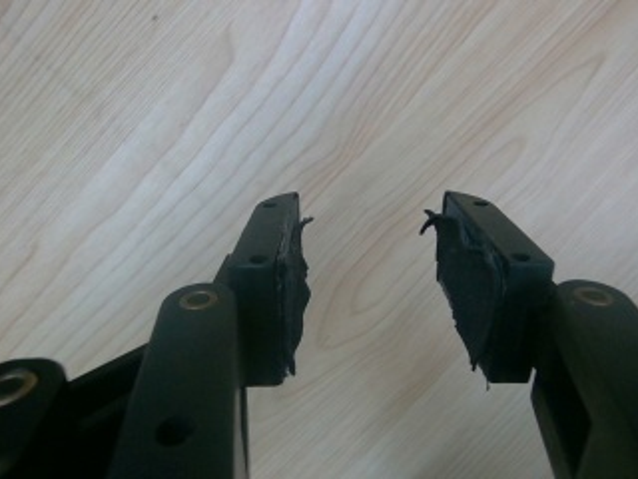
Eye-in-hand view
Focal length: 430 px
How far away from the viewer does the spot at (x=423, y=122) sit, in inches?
7.2 in.
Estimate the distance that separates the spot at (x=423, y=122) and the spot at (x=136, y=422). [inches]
6.4 in.
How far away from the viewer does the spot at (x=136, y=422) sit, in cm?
5.3 cm.
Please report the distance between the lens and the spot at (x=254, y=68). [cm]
18.9 cm.
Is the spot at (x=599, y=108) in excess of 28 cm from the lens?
No.
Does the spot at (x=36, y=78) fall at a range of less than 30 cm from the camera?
Yes.
